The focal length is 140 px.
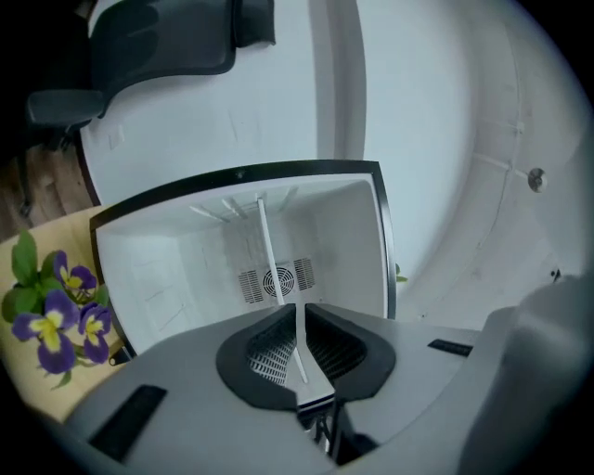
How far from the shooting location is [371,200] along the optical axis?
7.15 inches

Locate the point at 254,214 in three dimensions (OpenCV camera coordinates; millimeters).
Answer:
(-91, -46, 283)

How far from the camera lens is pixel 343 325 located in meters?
0.072

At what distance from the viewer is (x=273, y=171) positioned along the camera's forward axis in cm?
14.5

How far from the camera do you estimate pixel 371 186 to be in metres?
0.178

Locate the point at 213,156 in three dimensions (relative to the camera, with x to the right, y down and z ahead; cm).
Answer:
(-33.9, -32.2, 46.2)

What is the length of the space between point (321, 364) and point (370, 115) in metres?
0.713

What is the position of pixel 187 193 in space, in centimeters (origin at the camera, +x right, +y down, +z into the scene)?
(-11.8, -4.7, 12.3)

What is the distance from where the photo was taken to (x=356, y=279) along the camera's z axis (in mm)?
242

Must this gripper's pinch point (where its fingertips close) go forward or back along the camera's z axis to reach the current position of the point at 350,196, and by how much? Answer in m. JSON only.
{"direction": "forward", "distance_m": 0.102}

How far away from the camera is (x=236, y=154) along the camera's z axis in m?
0.489

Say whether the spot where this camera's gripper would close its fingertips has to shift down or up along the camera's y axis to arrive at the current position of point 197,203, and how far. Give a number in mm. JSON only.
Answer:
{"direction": "up", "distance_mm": 90}

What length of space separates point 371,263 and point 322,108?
66.1cm

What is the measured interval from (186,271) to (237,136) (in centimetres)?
50.9

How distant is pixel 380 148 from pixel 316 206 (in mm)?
479

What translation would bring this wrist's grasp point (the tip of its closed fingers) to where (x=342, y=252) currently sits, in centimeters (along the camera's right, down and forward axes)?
(8.1, -2.1, 15.9)

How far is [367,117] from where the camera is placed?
0.411 m

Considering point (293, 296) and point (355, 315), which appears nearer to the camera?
point (355, 315)

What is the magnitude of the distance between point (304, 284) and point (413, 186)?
34.53 inches

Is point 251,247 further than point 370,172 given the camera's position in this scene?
Yes

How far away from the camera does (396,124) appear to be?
1.470ft

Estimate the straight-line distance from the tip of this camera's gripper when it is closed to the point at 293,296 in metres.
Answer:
0.275

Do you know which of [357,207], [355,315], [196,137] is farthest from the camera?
[196,137]

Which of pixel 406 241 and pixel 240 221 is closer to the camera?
pixel 240 221

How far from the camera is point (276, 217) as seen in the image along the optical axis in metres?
0.341

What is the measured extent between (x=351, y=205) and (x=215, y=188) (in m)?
0.194

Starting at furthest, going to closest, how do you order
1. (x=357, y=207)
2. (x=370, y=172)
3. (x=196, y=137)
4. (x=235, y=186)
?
(x=196, y=137) → (x=357, y=207) → (x=370, y=172) → (x=235, y=186)
